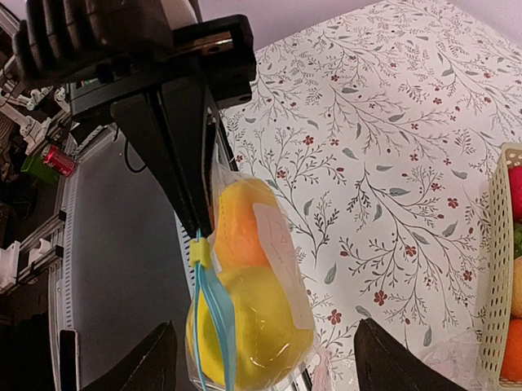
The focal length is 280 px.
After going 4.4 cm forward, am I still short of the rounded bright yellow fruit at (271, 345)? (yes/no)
No
